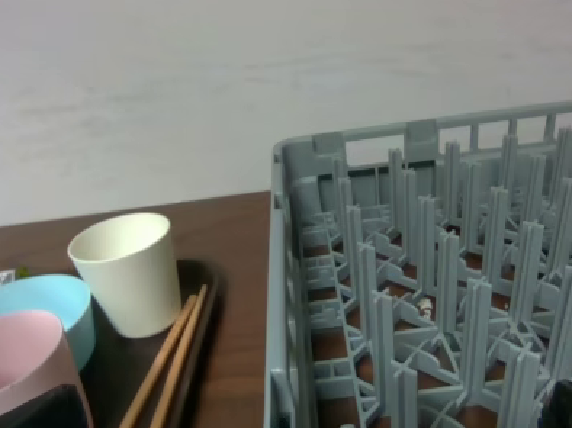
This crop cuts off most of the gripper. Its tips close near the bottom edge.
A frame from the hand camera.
how far the light-blue bowl at x=57, y=293 from gripper fingers
[millimetres]
357
